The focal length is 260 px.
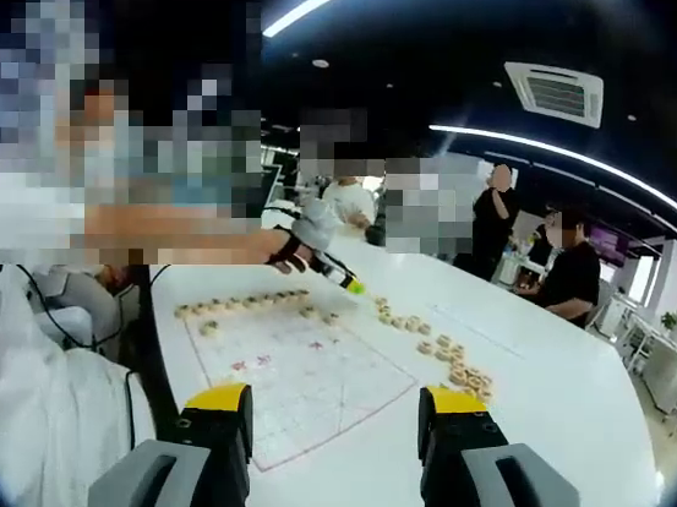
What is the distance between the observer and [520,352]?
0.45m

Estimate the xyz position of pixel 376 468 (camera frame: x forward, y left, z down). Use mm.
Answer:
(179, -37, 202)

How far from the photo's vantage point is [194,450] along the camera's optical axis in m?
0.05

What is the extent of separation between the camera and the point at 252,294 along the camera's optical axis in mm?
473

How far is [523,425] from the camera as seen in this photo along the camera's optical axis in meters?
0.23

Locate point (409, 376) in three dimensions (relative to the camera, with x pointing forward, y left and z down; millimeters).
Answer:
(333, -104, 177)

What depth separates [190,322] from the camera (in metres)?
0.33

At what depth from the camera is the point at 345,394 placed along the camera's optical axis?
0.28 metres

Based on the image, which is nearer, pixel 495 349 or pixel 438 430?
pixel 438 430

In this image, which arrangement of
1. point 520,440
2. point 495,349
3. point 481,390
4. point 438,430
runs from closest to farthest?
point 438,430 → point 520,440 → point 481,390 → point 495,349

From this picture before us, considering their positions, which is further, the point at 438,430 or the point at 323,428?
the point at 323,428

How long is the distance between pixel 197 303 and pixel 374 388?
1.041 feet

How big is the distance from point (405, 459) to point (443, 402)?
0.18 meters

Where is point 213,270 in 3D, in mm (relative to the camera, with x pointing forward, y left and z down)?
(536, 282, 35)

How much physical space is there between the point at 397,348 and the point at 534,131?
4004mm

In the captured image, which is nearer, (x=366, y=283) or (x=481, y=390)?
(x=481, y=390)

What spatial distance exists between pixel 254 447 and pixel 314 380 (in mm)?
125

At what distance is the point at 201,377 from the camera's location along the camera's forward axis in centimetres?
24.2

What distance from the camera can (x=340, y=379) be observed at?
304 mm

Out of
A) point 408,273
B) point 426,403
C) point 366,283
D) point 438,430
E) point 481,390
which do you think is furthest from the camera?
point 408,273

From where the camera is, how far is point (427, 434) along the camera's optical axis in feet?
0.26

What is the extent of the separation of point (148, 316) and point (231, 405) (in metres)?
0.34

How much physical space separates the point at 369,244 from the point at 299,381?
0.94m
